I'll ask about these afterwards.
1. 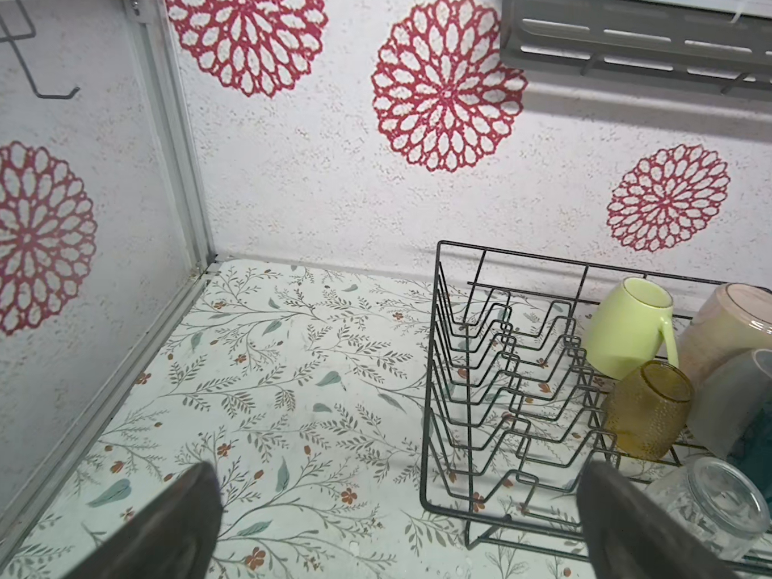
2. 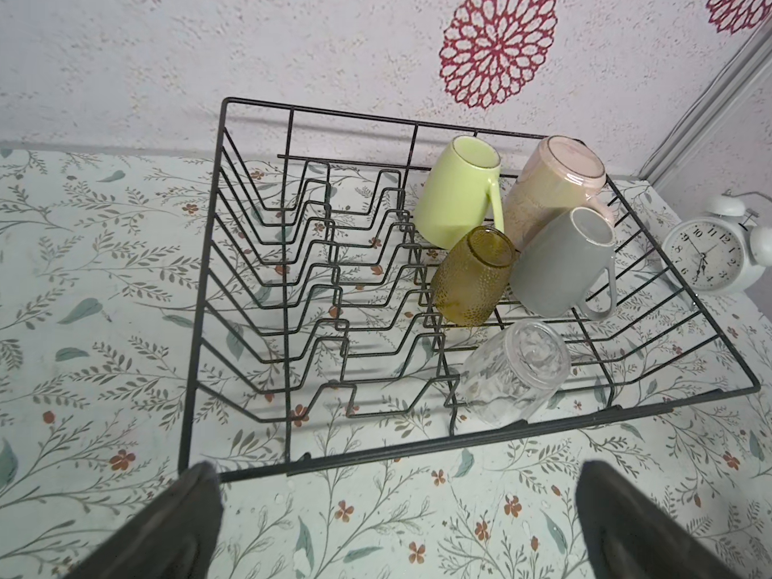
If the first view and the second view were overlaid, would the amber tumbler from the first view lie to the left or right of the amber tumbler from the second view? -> right
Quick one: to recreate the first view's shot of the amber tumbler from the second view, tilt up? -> yes
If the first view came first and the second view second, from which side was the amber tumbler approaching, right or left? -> right
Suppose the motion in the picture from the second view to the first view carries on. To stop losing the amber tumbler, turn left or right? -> right
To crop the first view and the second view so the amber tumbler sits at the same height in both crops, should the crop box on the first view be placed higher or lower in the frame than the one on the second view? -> lower
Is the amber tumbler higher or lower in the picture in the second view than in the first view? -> higher
